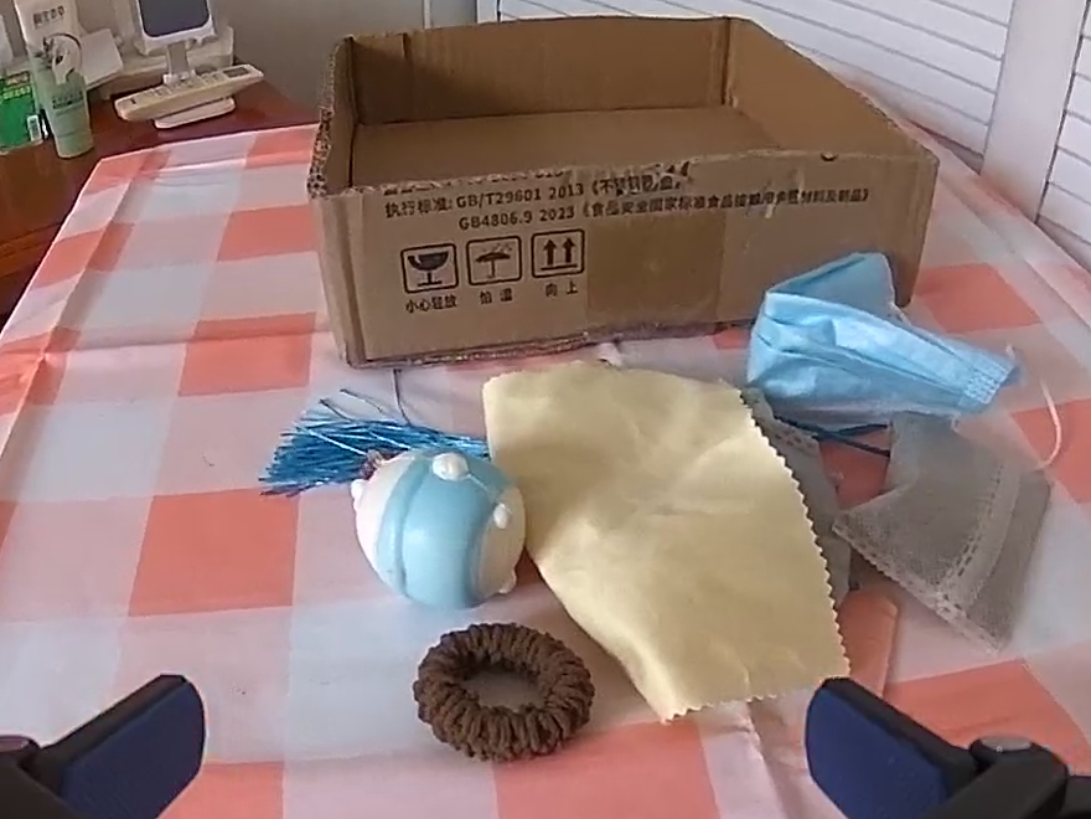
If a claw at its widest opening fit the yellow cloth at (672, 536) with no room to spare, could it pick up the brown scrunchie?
Yes
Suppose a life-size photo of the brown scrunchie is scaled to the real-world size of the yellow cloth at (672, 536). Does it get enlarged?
Yes
